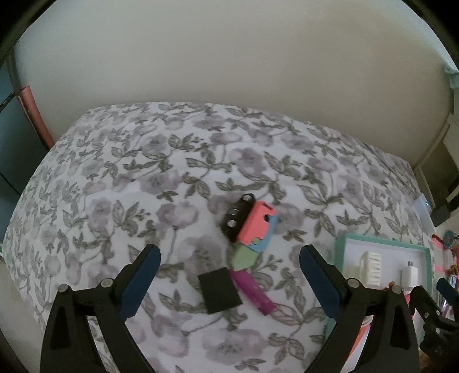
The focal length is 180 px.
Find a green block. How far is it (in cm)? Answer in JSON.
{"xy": [244, 258], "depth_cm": 21.5}
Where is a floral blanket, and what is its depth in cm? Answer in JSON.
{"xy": [134, 175], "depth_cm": 31.0}
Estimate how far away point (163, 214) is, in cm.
26.7
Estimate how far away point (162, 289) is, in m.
0.204
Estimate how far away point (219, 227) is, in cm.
25.6
